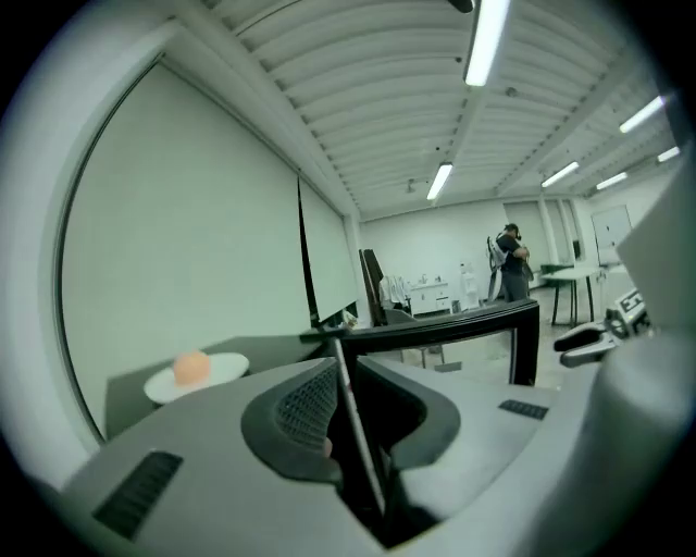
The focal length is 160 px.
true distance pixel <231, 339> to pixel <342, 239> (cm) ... 285
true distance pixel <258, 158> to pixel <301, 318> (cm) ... 151
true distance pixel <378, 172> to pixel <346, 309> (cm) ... 257
